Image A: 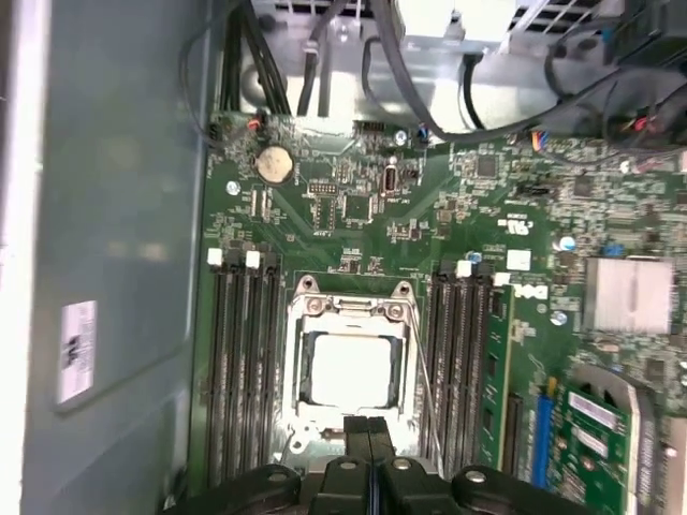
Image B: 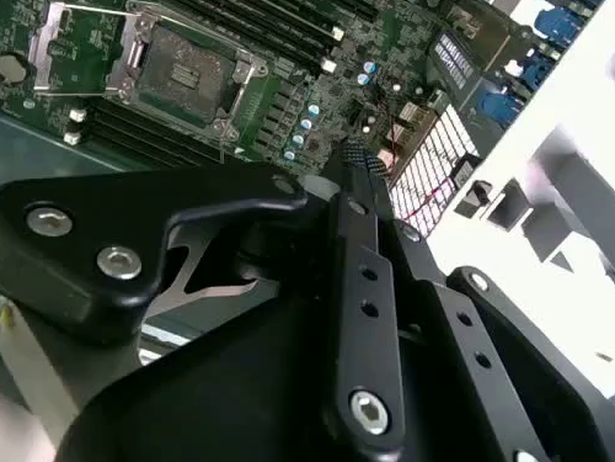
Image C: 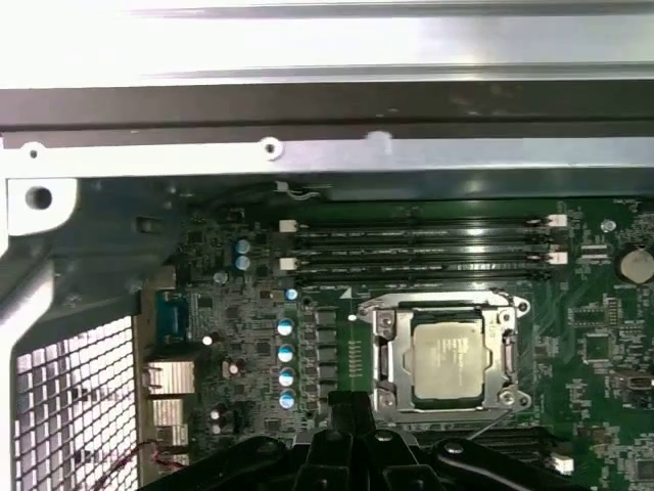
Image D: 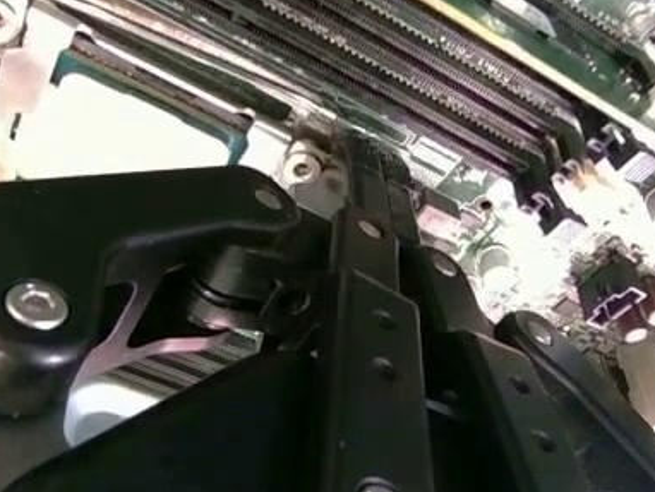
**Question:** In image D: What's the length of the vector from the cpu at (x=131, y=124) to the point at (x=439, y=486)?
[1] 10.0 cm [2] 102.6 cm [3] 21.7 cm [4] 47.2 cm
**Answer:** 1

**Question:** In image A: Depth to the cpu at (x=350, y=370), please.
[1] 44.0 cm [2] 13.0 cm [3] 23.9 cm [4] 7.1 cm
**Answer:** 3

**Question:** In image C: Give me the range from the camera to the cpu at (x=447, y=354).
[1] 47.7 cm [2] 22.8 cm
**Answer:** 2

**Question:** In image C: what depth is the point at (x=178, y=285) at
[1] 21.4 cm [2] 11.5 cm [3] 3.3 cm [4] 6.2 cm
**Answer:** 1

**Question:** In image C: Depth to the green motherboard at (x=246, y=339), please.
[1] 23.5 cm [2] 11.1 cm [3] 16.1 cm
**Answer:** 1

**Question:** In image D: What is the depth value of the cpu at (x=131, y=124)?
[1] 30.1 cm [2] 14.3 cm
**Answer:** 2

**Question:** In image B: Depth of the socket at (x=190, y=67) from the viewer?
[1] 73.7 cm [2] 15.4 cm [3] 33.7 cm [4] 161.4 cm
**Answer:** 3

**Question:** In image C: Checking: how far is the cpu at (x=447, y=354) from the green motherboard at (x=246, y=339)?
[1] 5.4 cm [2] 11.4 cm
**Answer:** 2

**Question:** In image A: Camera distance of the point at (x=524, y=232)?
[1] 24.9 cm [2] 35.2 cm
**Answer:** 1

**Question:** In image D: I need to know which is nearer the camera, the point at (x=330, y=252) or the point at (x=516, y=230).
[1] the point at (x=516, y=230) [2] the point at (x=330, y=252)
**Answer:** 2

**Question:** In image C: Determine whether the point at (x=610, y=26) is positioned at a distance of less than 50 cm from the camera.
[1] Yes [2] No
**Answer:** 1

